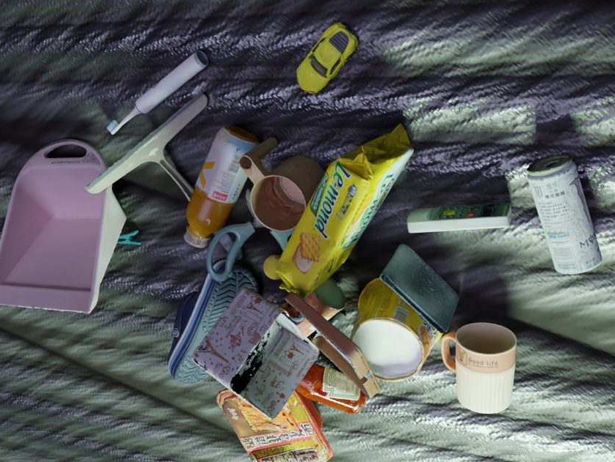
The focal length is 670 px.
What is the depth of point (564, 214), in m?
0.824
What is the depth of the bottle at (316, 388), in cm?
108.5
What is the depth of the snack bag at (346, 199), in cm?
91.9
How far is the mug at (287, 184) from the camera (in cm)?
96.4
